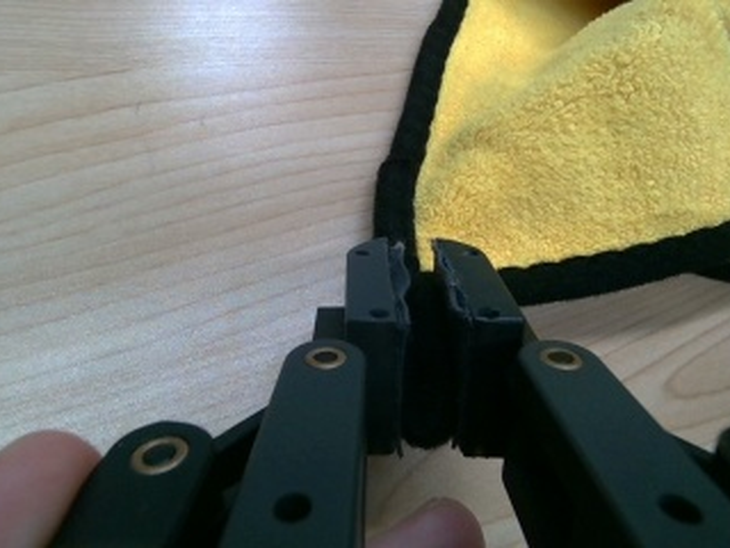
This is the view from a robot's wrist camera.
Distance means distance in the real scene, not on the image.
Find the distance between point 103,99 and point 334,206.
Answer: 6.9 cm
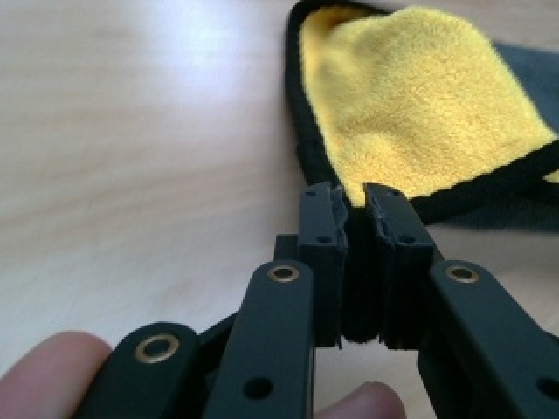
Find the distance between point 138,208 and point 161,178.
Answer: 1.6 cm
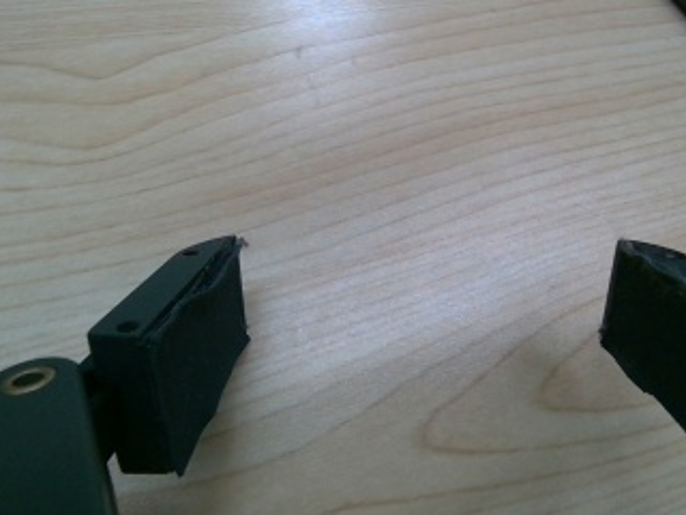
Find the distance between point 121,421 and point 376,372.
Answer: 5.3 cm
